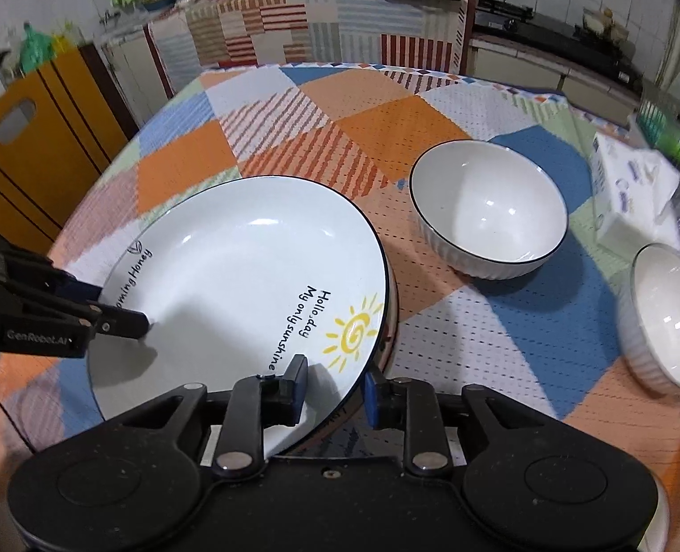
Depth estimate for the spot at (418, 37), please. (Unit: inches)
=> 36in, roughly.
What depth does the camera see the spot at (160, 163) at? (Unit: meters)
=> Maybe 0.36m.
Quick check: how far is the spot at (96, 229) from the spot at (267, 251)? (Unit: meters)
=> My estimate is 0.27m.
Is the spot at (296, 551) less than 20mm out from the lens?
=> No
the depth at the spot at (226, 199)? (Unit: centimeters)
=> It's about 22cm away.
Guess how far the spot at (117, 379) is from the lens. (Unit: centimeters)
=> Depth: 16cm.
